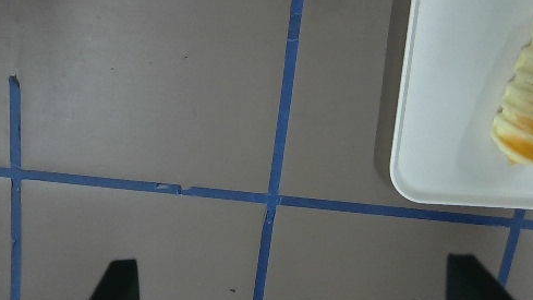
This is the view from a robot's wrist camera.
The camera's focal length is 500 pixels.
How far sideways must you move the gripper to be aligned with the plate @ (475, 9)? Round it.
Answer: Right: 0.18 metres
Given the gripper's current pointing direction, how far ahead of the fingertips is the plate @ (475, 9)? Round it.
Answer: 0.29 metres
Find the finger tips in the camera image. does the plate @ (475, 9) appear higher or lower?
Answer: Higher
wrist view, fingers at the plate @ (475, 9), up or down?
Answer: Up
